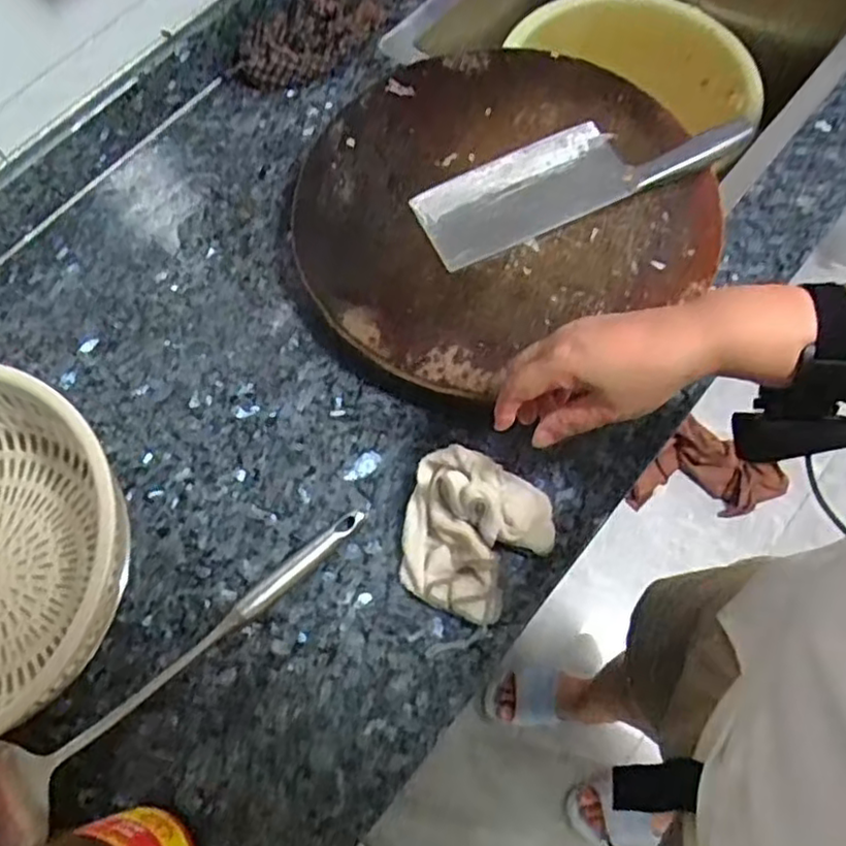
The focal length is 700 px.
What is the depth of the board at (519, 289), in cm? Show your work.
Endpoints: (291, 225), (722, 225)
True span ~ 39.6 cm
Span in the image = 722 - 291 = 431 px
Distance from the camera = focal length * true span / span in the image = 700 * 39.6 / 431 = 64.3 cm
